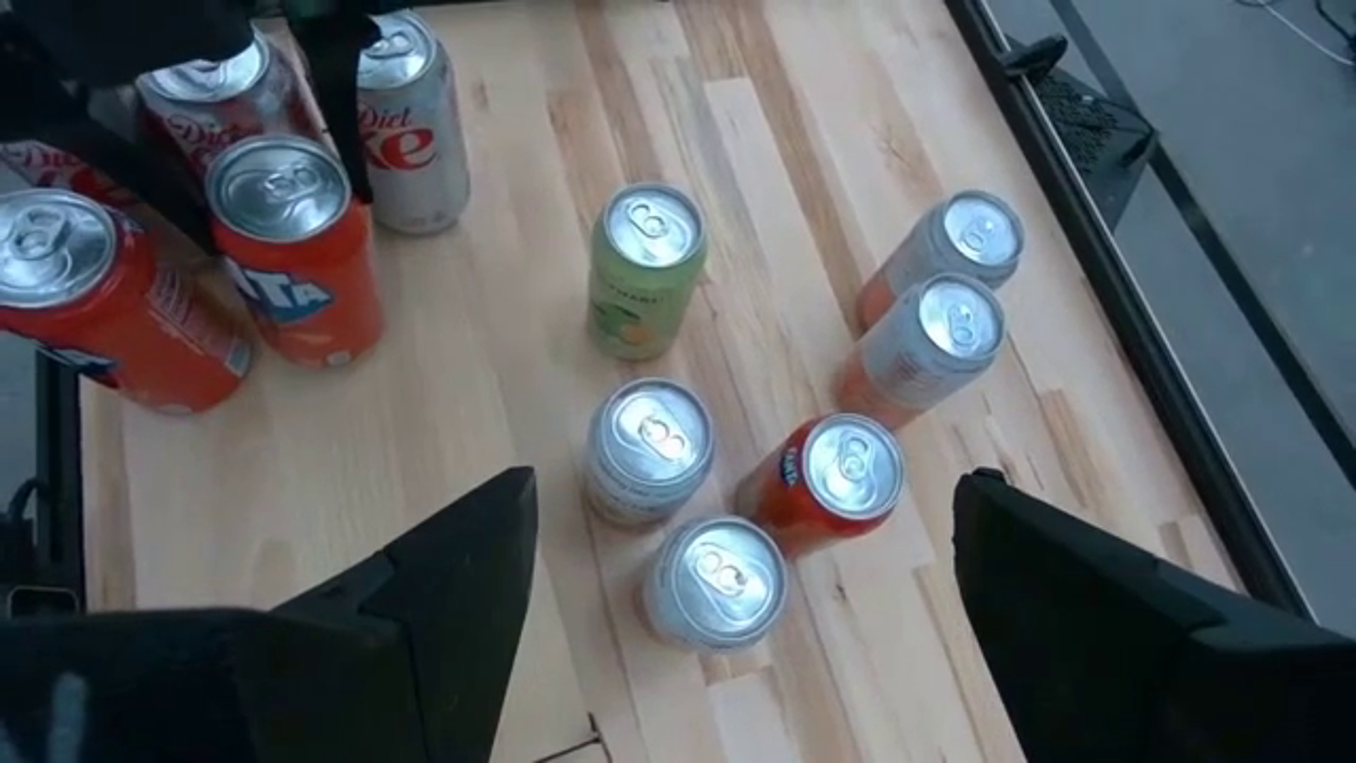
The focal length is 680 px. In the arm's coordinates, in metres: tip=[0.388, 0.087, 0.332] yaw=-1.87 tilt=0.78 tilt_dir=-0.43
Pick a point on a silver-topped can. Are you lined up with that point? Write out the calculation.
Silver-topped can: pixel (712, 590)
Where the gripper would land, going straight down: (636, 633)
Gap right in the picture ≈ 0.028 m
Gap up in the picture ≈ 0.013 m
Picture right, in the arm's axes = (cos(yaw), sin(yaw)) = (cos(-1.87), sin(-1.87)) = (-0.295, -0.956)
Picture up, in the arm's axes = (-sin(yaw), cos(yaw)) = (0.956, -0.295)
Move = gap right × picture right + gap up × picture up = 0.028 × (-0.295, -0.956) + 0.013 × (0.956, -0.295) = (0.004, -0.031) m
Target = tip + move = (0.388, 0.087) + (0.004, -0.031) = (0.392, 0.056) m
Distance to move = √(0.004² + (-0.031)²) = 0.031 m
Lined up (within 0.02 m)? 0.031 ≥ 0.02, so no
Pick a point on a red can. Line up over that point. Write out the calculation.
Red can: pixel (821, 490)
Where the gripper would land, going straight down: (636, 633)
Gap right in the picture ≈ 0.084 m
Gap up in the picture ≈ 0.061 m
Picture right, in the arm's axes = (cos(yaw), sin(yaw)) = (cos(-1.87), sin(-1.87)) = (-0.295, -0.956)
Picture up, in the arm's axes = (-sin(yaw), cos(yaw)) = (0.956, -0.295)
Move = gap right × picture right + gap up × picture up = 0.084 × (-0.295, -0.956) + 0.061 × (0.956, -0.295) = (0.034, -0.098) m
Target = tip + move = (0.388, 0.087) + (0.034, -0.098) = (0.422, -0.011) m
Distance to move = √(0.034² + (-0.098)²) = 0.104 m
Lined up before moving (within 0.02 m)? 0.104 ≥ 0.02, so no
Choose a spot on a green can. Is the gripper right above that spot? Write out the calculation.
Green can: pixel (647, 263)
Where the gripper would land, going straight down: (636, 633)
Gap right in the picture ≈ -0.008 m
Gap up in the picture ≈ 0.181 m
Picture right, in the arm's axes = (cos(yaw), sin(yaw)) = (cos(-1.87), sin(-1.87)) = (-0.295, -0.956)
Picture up, in the arm's axes = (-sin(yaw), cos(yaw)) = (0.956, -0.295)
Move = gap right × picture right + gap up × picture up = -0.008 × (-0.295, -0.956) + 0.181 × (0.956, -0.295) = (0.175, -0.046) m
Target = tip + move = (0.388, 0.087) + (0.175, -0.046) = (0.563, 0.041) m
Distance to move = √(0.175² + (-0.046)²) = 0.181 m
Lined up (within 0.02 m)? 0.181 ≥ 0.02, so no
